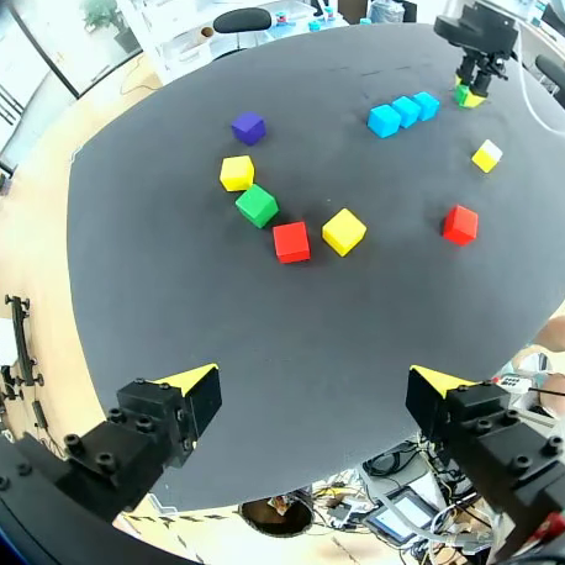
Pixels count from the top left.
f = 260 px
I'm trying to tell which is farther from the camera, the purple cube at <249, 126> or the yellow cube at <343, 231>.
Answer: The farther one is the purple cube.
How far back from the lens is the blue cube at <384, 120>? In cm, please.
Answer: Somewhere near 27.3 centimeters.
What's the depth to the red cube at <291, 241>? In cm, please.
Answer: 24.0 centimeters from the camera.
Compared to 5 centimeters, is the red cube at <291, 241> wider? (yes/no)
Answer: no
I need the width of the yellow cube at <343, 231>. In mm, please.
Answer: My estimate is 34 millimeters.
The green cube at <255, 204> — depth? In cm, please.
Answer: Roughly 25.0 centimeters from the viewpoint.
